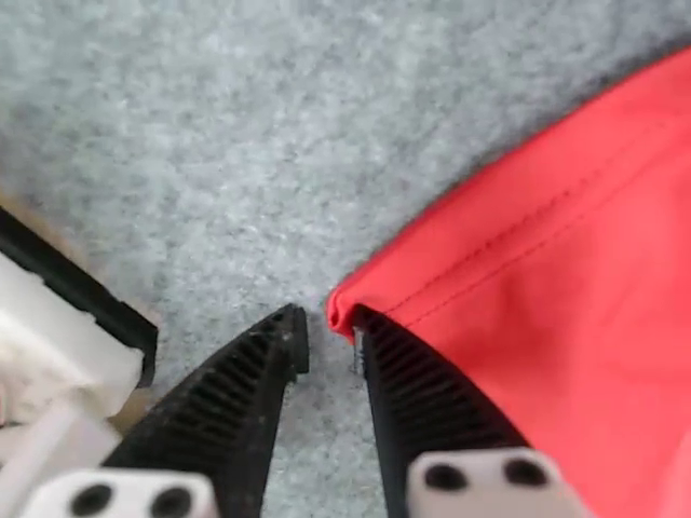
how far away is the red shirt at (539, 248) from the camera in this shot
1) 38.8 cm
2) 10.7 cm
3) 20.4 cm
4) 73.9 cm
2)
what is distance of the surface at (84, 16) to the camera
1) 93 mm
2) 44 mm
1)
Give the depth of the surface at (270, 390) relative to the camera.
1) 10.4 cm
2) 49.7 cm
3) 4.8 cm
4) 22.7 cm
1)
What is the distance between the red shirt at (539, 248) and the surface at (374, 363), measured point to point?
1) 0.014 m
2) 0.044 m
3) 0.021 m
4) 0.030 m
2)
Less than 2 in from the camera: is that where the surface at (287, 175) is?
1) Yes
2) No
2)
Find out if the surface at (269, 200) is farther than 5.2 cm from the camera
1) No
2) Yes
2)
